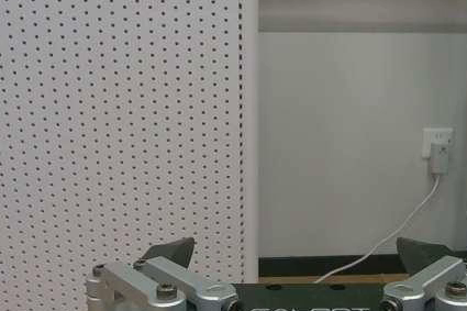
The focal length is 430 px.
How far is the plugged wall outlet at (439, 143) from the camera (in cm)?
117.1
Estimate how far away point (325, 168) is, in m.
1.195
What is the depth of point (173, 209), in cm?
64.1
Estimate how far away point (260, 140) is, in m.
1.147
